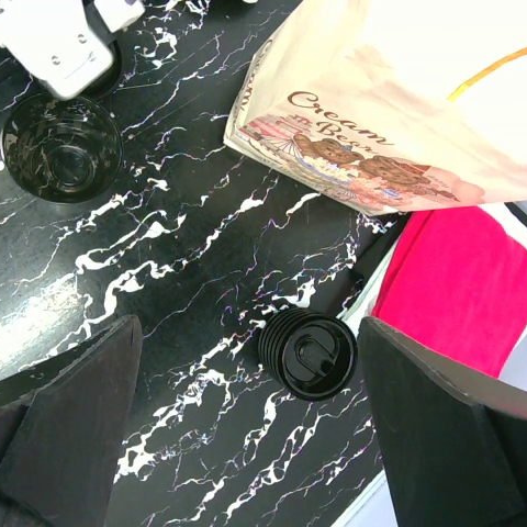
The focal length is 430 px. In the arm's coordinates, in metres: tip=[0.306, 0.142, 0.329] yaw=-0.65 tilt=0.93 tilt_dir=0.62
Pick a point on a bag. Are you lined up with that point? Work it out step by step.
Bag: at (394, 104)
Where the gripper would land if lowered straight down: (139, 288)
Offset right in the picture ≈ 0.128 m
Offset up in the picture ≈ 0.121 m
Picture right, in the arm's axes = (cos(yaw), sin(yaw)) = (cos(-0.65), sin(-0.65)) = (0.796, -0.605)
Picture up, in the arm's axes = (-sin(yaw), cos(yaw)) = (0.605, 0.796)
Move = offset right × picture right + offset up × picture up = 0.128 × (0.796, -0.605) + 0.121 × (0.605, 0.796) = (0.175, 0.019) m
Target = tip + move = (0.306, 0.142) + (0.175, 0.019) = (0.481, 0.161) m
Distance to move = √(0.175² + 0.019²) = 0.176 m
Lined up (within 0.02 m)? 0.176 ≥ 0.02, so no
